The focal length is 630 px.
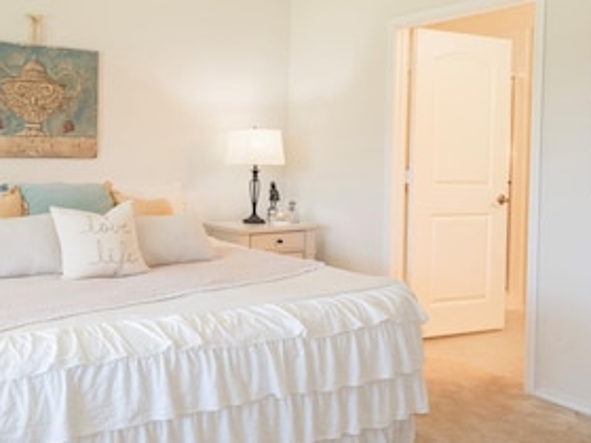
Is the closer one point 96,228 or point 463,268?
point 96,228

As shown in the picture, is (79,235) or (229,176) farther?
(229,176)

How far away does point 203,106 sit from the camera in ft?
14.0

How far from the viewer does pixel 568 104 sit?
333cm

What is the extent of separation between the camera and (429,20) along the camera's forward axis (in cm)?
383

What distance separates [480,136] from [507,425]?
1.97 m

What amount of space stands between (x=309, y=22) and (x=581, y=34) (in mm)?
1878

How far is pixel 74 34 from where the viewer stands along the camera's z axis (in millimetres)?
3608

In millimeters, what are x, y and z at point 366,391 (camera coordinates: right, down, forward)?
(229, 604, 2464)

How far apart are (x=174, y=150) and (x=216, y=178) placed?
0.40m

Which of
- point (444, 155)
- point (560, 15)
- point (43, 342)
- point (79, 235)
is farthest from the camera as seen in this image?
point (444, 155)

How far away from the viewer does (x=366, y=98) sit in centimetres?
423

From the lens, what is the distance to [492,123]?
450 cm

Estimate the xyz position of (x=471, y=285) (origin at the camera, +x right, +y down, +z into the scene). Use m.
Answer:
(1.10, 0.40, 4.56)

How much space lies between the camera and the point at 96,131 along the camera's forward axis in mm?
3732

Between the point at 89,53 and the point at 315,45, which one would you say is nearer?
the point at 89,53

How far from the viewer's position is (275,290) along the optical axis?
8.19ft

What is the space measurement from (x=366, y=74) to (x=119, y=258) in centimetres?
227

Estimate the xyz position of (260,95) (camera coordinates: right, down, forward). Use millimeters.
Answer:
(-269, -918, 4589)

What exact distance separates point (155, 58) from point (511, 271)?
335 cm

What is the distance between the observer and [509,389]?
3.61 meters

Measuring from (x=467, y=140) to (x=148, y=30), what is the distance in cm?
219

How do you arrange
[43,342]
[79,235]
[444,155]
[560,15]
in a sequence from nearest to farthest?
[43,342], [79,235], [560,15], [444,155]
